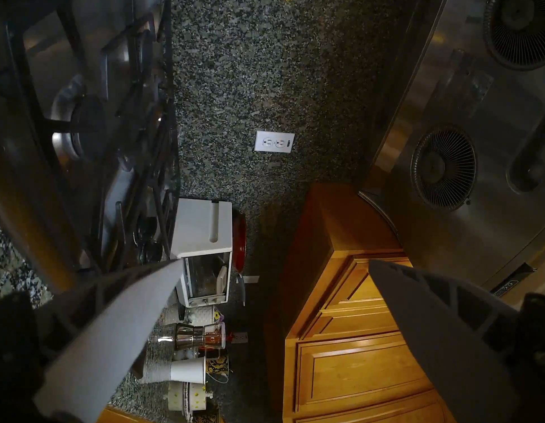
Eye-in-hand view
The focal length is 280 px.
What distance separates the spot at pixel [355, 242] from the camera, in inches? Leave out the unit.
30.9

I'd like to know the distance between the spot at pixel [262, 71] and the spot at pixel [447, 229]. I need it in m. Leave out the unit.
0.589

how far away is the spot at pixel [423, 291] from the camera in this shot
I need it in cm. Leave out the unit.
8.3

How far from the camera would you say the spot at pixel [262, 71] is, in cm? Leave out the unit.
63.6

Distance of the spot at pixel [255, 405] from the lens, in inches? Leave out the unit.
60.6

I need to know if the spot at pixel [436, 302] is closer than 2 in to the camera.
No.

